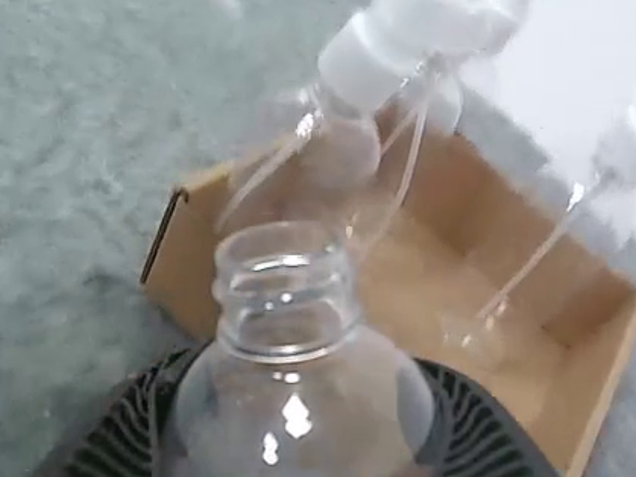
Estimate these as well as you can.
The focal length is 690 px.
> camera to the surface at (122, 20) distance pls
14.5 inches
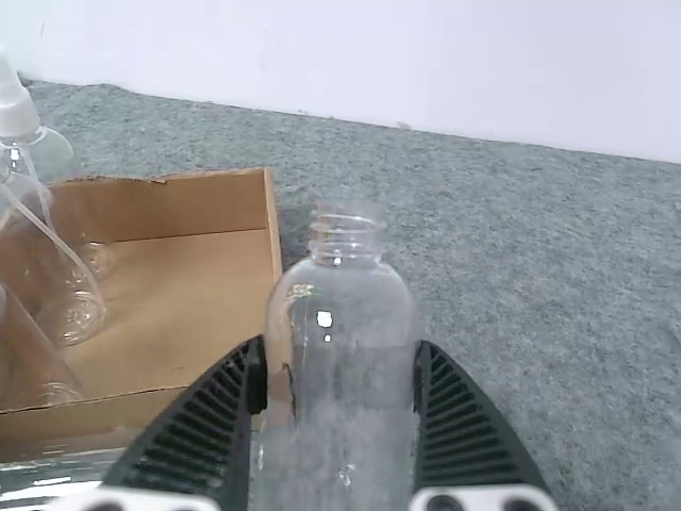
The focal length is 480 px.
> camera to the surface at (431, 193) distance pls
11.8 inches
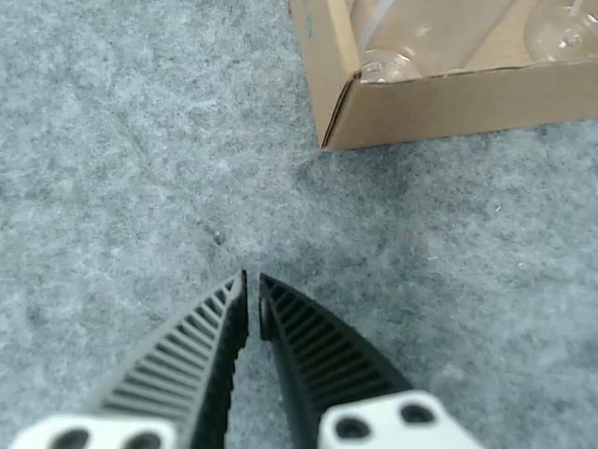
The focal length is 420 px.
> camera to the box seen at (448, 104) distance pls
5.6 inches
